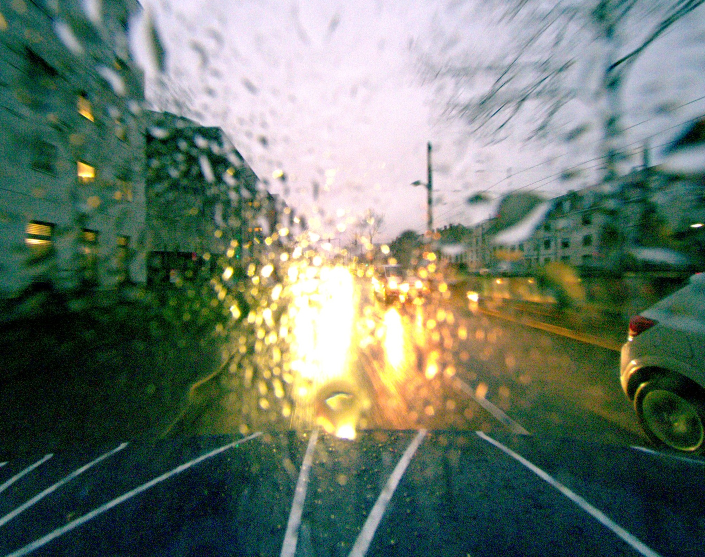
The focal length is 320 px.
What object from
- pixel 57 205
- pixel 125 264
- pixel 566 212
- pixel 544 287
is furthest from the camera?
pixel 566 212

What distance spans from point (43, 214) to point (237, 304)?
9.50m

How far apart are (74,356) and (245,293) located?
13141mm

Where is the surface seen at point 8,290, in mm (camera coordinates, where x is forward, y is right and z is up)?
(10627, -12988, -472)

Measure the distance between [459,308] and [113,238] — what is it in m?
18.1

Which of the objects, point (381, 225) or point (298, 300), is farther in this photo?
point (381, 225)

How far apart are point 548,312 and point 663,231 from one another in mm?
44072

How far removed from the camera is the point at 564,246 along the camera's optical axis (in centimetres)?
5549

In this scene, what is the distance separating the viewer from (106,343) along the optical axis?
19.4 feet

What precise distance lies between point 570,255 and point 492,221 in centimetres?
2753

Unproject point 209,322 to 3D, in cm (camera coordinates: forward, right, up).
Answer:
(849, -399, -121)

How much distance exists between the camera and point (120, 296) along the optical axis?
46.4 feet

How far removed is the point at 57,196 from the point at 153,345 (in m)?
12.3

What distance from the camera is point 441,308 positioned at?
11.9 meters

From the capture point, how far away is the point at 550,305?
8800mm

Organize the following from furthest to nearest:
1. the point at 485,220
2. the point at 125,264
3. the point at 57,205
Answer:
the point at 485,220
the point at 125,264
the point at 57,205

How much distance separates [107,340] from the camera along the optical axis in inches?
237

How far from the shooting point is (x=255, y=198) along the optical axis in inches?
2595

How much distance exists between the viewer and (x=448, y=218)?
46.6 meters

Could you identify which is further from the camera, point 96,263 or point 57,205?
point 96,263

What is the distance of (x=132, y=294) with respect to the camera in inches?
604

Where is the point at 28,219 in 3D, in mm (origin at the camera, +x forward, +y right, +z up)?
(11414, -13099, 2395)

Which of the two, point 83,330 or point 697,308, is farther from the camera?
point 83,330
